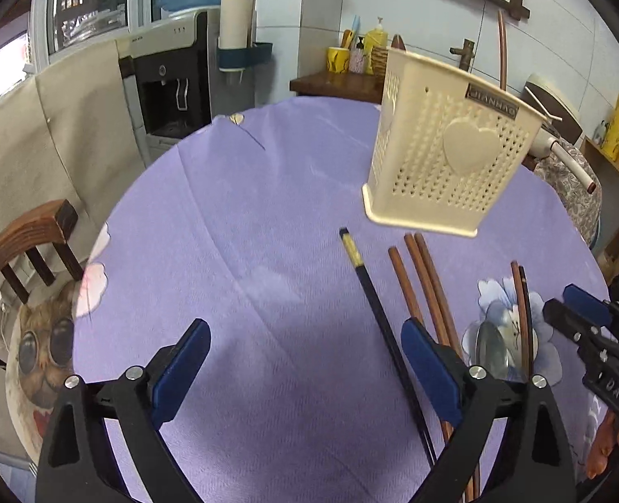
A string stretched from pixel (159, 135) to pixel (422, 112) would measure 86.1 cm.
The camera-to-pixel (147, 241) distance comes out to 19.4 cm.
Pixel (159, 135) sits 68.7 cm from the camera.
